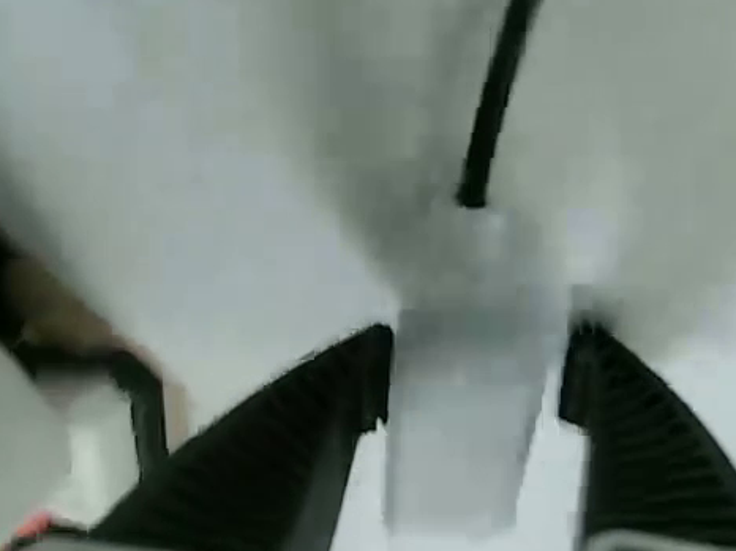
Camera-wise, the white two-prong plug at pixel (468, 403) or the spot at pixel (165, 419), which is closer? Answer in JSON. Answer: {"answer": "white two-prong plug at pixel (468, 403)"}
